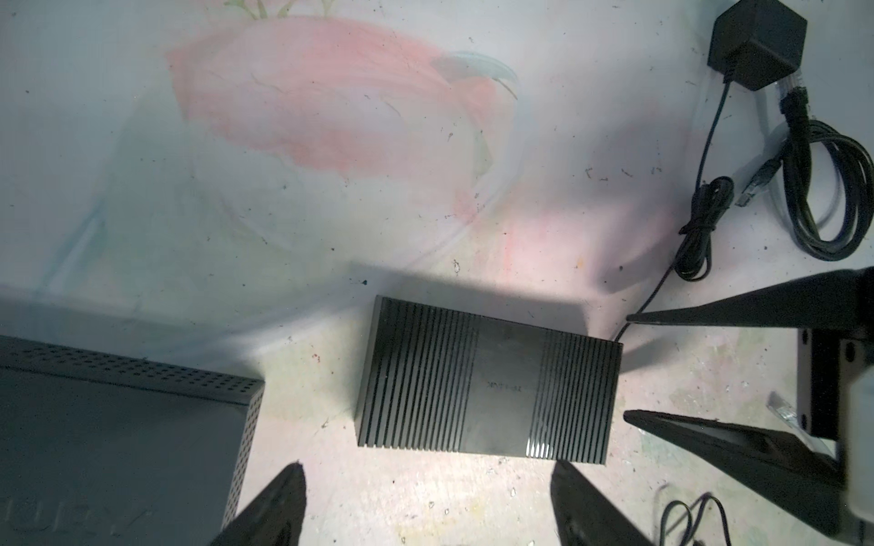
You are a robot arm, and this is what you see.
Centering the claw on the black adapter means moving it 0.218 meters right and 0.137 meters up.
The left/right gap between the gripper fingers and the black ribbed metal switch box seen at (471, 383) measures 0.025 meters right.
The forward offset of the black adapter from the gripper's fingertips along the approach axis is 0.184 meters.
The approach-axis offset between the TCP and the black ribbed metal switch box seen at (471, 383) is 0.059 meters.
